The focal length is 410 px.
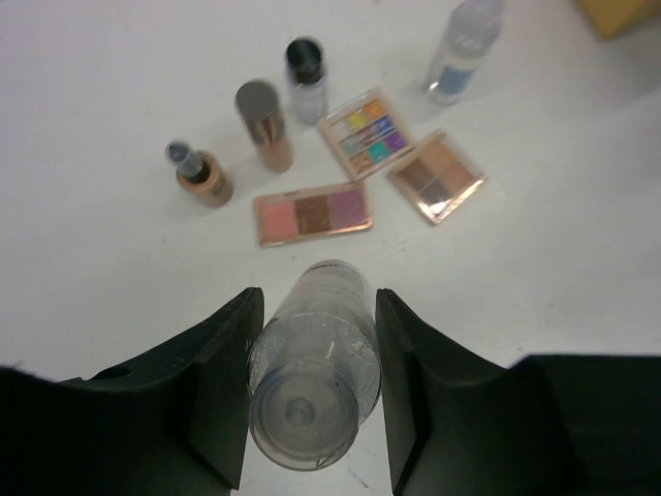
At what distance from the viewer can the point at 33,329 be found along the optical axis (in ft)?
1.201

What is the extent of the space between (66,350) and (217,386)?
35.2 cm

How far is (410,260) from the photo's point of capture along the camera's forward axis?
14.74 inches

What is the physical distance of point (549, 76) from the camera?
40.1cm

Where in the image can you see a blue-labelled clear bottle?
(464, 50)

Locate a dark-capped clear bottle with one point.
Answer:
(305,78)

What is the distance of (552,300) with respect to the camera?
0.369 metres

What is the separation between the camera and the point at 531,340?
0.363 meters

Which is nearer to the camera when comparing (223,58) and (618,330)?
(618,330)

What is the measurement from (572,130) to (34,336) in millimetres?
546

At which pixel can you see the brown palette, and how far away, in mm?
(436,179), 381 mm

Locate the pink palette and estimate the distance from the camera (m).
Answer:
(312, 214), 0.374 m

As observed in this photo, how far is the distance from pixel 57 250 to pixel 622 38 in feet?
1.957

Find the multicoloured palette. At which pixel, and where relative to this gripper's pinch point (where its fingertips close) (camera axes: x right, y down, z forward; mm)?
(371,135), offset (42, -129, 237)

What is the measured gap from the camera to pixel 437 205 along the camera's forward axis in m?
0.378

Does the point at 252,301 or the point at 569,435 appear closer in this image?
the point at 569,435

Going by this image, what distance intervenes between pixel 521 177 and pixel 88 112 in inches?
16.89

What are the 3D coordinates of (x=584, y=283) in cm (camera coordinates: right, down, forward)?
(23.2, 2.8, 37.1)

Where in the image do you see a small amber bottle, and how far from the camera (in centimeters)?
(198, 174), 31.9 centimeters

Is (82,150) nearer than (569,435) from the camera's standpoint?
No

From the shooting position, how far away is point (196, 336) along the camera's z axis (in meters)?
0.097

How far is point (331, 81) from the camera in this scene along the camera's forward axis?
1.314ft

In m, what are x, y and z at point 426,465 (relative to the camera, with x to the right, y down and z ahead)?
(0.016, 0.037, 0.069)
